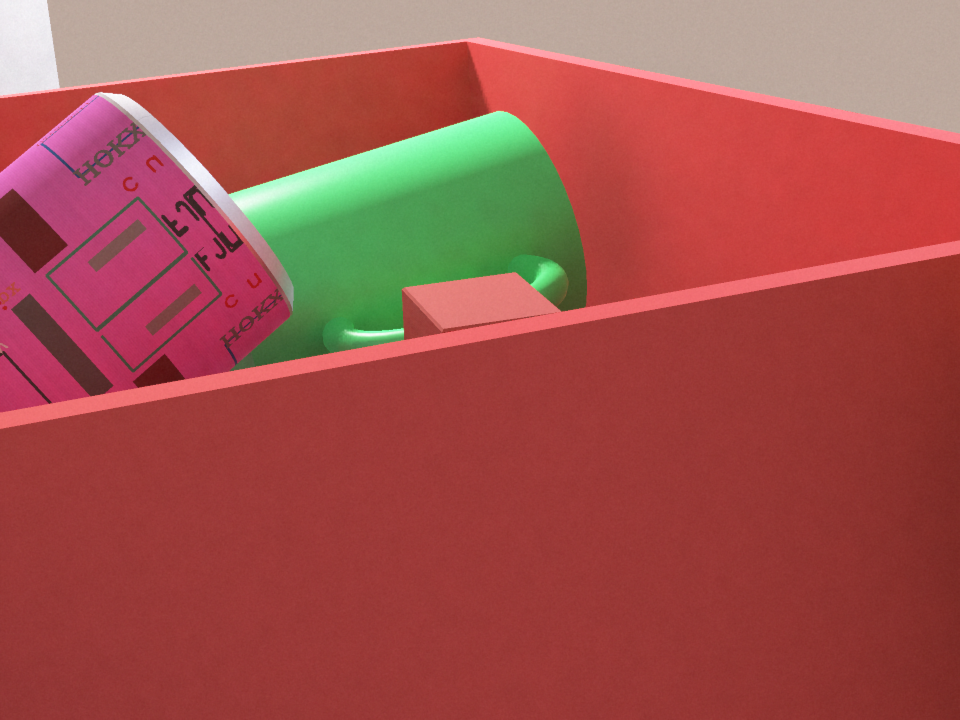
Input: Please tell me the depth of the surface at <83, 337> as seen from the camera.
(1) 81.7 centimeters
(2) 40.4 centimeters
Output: (2)
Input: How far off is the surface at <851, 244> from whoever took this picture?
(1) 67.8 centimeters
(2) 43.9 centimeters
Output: (2)
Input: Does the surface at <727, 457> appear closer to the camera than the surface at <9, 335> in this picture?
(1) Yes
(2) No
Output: (1)
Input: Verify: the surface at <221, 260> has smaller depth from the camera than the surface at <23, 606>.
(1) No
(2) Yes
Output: (1)
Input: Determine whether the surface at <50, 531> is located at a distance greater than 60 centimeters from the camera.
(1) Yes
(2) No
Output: (2)
